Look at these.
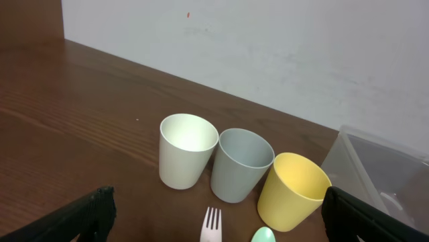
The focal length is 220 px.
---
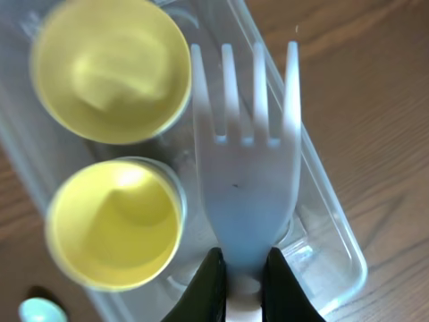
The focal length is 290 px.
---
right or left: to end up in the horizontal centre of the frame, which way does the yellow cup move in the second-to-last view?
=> Left.
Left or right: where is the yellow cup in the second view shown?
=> Left.
